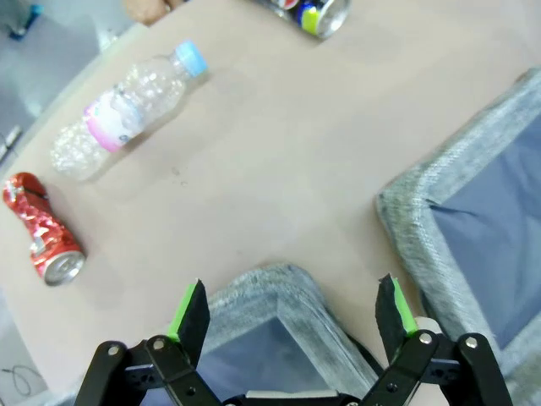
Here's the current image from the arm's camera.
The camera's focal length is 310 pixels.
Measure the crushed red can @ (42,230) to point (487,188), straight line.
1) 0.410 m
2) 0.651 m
1
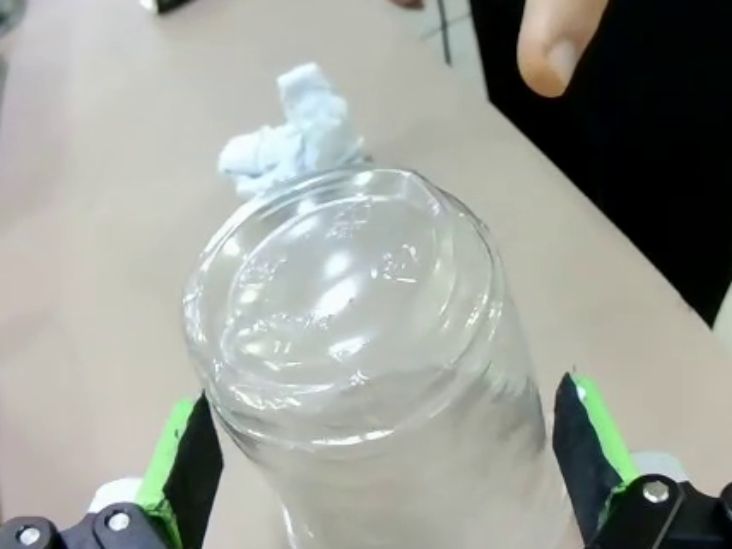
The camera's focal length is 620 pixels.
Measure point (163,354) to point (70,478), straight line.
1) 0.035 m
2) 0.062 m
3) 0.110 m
2
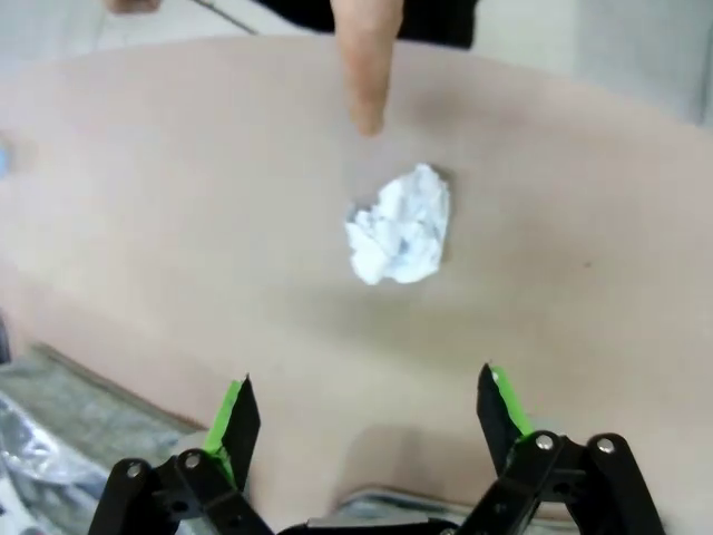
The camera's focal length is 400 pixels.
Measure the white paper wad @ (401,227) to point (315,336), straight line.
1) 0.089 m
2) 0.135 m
1
